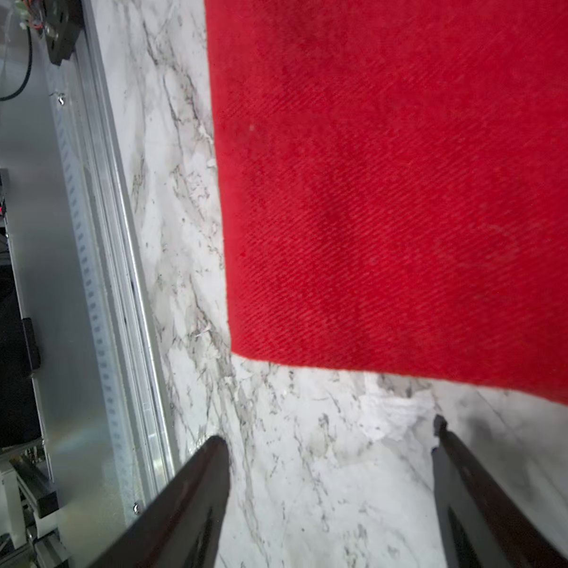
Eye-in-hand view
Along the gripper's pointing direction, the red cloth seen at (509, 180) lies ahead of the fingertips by 0.015 meters.
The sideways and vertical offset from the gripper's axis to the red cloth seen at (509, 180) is 0.042 meters right and 0.073 meters up.
